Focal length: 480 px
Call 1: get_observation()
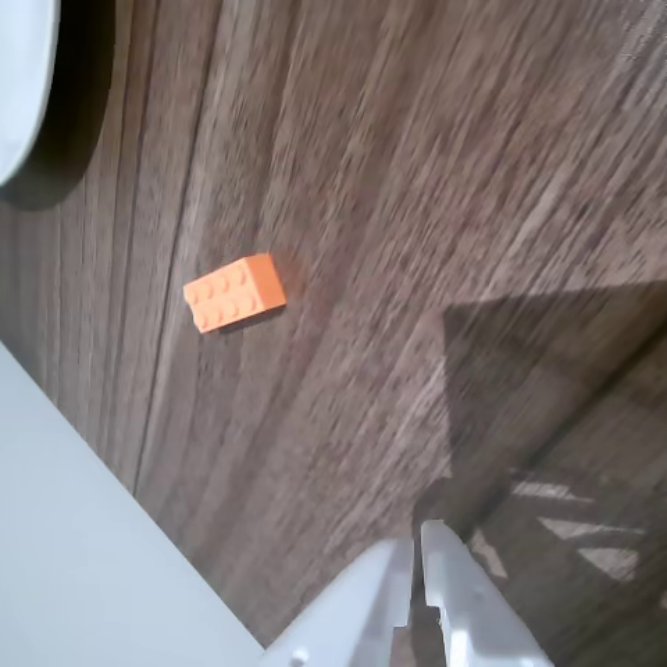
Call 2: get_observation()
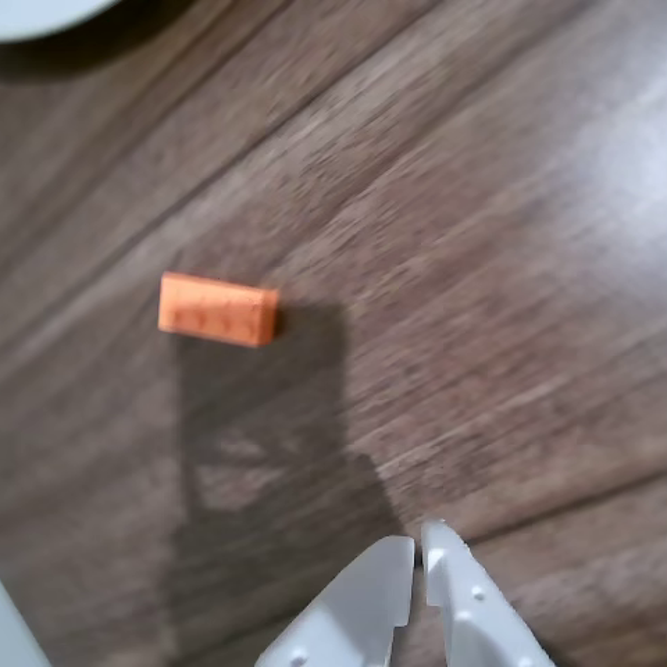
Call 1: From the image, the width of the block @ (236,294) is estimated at 1.8 cm.
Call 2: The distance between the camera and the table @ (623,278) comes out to 12.9 cm.
